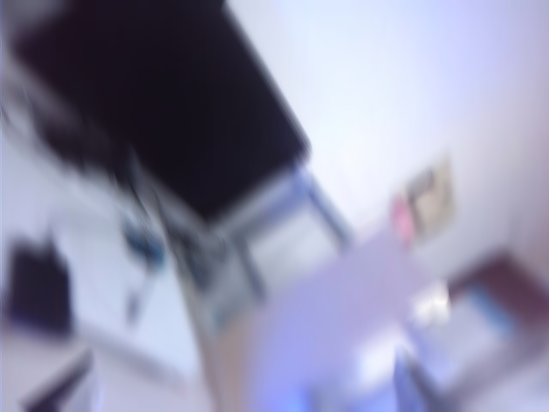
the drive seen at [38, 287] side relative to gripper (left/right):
left
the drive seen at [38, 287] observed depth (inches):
17
